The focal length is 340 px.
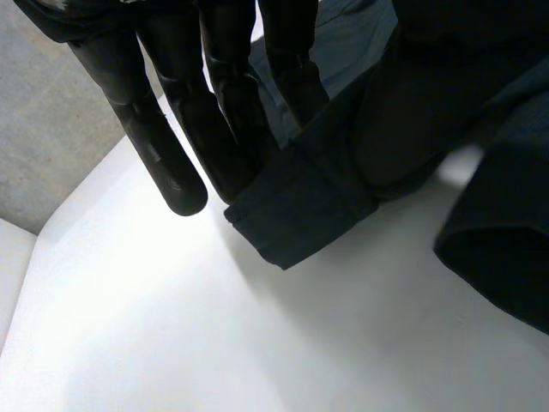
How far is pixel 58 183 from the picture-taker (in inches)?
21.46

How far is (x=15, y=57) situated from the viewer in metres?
0.46

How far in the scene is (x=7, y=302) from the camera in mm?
417

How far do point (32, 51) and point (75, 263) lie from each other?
307mm

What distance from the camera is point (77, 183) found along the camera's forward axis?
21.87 inches

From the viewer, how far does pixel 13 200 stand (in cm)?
53.0

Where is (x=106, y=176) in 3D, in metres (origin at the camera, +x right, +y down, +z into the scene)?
(-0.248, -0.048, 0.492)

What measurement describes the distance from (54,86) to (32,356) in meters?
0.37

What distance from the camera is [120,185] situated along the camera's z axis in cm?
44.6

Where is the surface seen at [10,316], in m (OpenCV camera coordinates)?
(-0.319, 0.130, 0.403)

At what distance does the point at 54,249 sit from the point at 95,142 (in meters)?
0.19

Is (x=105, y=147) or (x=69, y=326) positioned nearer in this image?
(x=69, y=326)

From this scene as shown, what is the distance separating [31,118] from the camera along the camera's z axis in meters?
0.49

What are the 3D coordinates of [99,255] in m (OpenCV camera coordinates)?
(-0.195, 0.052, 0.373)

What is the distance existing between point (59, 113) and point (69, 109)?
0.01 m

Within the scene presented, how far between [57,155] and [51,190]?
6.1cm

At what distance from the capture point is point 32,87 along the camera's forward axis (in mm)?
478

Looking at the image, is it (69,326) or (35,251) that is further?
(35,251)

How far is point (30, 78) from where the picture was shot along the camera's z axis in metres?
0.47

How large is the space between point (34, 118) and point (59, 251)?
212 millimetres
